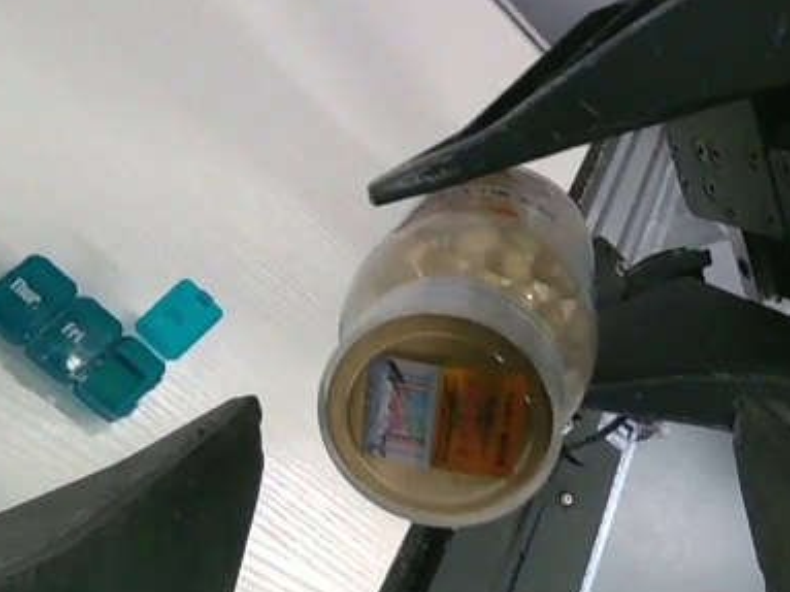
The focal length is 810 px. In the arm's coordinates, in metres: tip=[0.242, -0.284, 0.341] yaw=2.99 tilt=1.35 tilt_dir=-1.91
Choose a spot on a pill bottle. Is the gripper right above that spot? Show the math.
Pill bottle: at (456, 372)
Where the gripper would land: (498, 411)
Gap right in the image ~ -0.019 m
Gap up in the image ~ 0.000 m
Image right, in the arm's axes = (cos(yaw), sin(yaw)) = (cos(2.99), sin(2.99)) = (-0.989, 0.151)
Image up, in the arm's axes = (-sin(yaw), cos(yaw)) = (-0.151, -0.989)
Move = gap right * image right + gap up * image up = -0.019 * (-0.989, 0.151) + 0.000 * (-0.151, -0.989) = (0.019, -0.003) m
Target = tip + move = (0.242, -0.284) + (0.019, -0.003) = (0.261, -0.287) m
Length of the move = sqrt(0.019**2 + (-0.003)**2) = 0.019 m
Lined up (within 0.02 m)? 0.019 < 0.02, so yes
